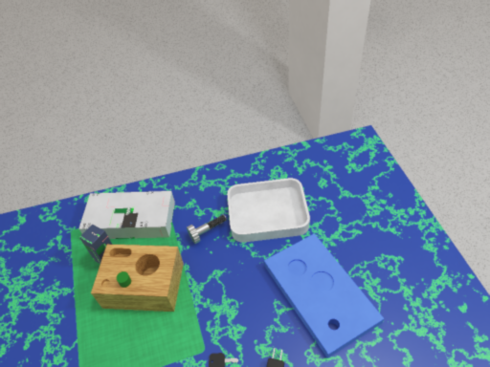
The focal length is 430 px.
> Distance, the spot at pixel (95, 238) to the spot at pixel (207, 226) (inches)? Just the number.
8.5
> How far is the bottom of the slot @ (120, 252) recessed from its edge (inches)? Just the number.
0.8
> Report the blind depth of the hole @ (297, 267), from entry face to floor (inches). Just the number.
0.2
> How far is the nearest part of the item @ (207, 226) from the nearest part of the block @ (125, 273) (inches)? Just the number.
1.7
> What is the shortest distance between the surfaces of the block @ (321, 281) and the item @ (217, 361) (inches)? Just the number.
5.1
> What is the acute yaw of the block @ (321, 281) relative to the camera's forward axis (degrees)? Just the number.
25
